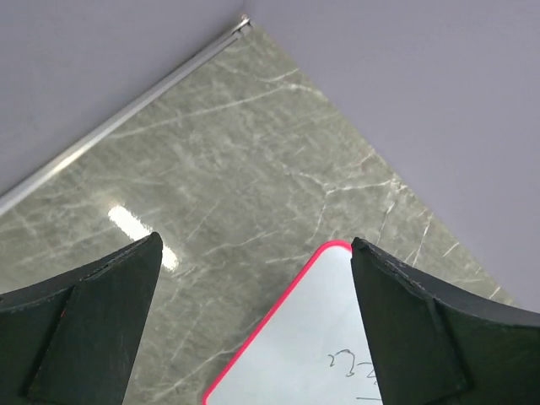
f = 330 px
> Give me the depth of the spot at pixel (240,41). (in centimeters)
I'd estimate 61.6 cm.
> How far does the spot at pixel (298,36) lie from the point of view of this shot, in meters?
About 0.610 m from the camera.
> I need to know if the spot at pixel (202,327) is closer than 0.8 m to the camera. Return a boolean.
True
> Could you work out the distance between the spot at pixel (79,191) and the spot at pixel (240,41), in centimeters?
Looks like 39.1 cm.
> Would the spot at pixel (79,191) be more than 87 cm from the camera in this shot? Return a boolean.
False
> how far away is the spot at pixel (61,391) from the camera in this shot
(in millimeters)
Close to 81 mm.
